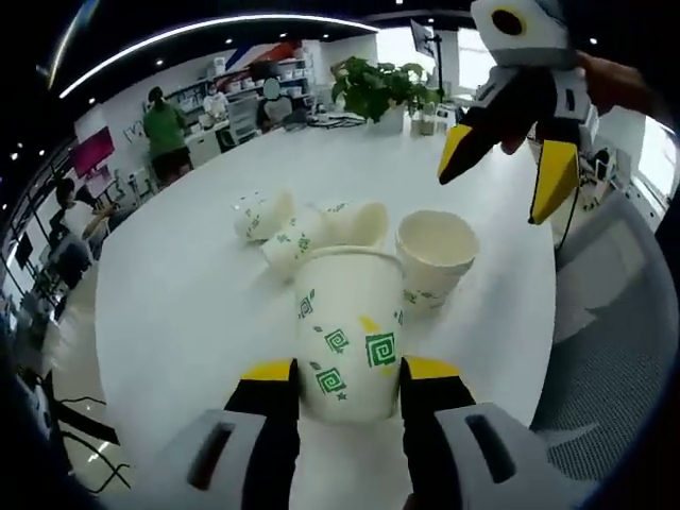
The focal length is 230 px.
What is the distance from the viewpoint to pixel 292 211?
1.138 ft

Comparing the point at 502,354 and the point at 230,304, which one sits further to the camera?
the point at 230,304

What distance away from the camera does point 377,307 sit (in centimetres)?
10.1

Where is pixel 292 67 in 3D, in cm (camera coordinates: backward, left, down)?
(-396.2, 129.7, -461.8)

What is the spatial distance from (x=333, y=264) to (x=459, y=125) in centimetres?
13.9

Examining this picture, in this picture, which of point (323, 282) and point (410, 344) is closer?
point (323, 282)

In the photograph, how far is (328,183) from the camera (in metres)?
0.472

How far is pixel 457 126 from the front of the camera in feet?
0.446

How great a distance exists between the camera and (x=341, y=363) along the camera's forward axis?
0.090 meters

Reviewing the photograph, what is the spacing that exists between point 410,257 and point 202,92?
5.243 metres

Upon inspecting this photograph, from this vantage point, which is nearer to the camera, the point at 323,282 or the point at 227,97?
the point at 323,282

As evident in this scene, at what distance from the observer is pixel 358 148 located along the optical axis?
0.634m

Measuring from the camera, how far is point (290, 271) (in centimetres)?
26.5

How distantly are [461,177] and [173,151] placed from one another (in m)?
2.271

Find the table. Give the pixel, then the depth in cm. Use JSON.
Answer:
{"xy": [181, 287], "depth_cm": 29.8}

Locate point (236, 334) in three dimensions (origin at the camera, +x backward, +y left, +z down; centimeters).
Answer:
(-23.6, 13.0, 9.3)

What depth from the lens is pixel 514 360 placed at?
17.2cm

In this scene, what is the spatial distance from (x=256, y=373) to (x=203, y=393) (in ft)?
0.598
